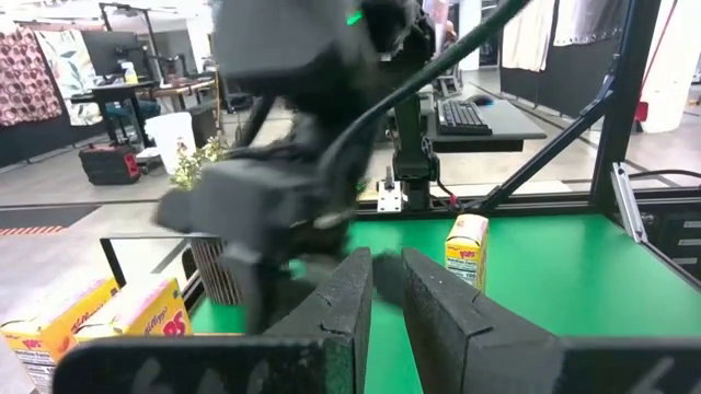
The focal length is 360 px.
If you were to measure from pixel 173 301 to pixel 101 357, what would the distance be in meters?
0.322

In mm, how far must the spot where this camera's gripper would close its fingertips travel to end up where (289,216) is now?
55

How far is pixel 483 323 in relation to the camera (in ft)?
0.203

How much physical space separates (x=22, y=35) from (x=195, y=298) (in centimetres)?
596.5

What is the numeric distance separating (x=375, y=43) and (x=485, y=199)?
0.571 meters

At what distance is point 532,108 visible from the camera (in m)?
4.923

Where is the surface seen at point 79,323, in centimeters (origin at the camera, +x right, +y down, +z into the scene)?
(-23.0, 10.4, 29.4)

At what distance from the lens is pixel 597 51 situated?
356.8 cm

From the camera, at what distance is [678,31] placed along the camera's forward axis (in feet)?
10.983

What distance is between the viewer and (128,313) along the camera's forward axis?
0.273m

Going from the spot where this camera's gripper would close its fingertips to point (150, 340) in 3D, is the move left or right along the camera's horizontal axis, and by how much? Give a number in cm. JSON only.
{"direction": "left", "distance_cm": 3.1}

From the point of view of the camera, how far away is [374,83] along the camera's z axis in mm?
192

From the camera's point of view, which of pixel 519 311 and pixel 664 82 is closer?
pixel 519 311

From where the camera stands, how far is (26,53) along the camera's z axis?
448.2cm

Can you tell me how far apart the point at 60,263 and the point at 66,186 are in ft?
6.119

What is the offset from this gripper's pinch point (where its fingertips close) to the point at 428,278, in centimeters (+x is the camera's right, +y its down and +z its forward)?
(0.7, -0.1, -2.7)

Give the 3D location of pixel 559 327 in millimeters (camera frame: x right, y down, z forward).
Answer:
(257, 160, 439)

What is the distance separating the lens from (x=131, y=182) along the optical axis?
3606 millimetres

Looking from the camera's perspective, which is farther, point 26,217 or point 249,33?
point 26,217

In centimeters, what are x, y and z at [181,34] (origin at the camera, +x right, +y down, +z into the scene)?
(-232.1, -223.5, 474.0)

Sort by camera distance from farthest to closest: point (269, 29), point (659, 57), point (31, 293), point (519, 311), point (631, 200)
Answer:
point (659, 57), point (31, 293), point (631, 200), point (519, 311), point (269, 29)

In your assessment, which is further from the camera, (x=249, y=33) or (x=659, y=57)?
(x=659, y=57)

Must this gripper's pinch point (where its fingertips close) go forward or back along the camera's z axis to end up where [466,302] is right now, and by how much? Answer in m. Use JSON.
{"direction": "back", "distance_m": 0.039}

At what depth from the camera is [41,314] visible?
279 millimetres

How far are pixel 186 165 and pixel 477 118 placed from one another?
0.955 metres

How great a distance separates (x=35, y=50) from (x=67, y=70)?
36.0 centimetres

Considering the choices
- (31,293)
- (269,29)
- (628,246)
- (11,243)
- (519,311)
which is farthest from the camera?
(11,243)
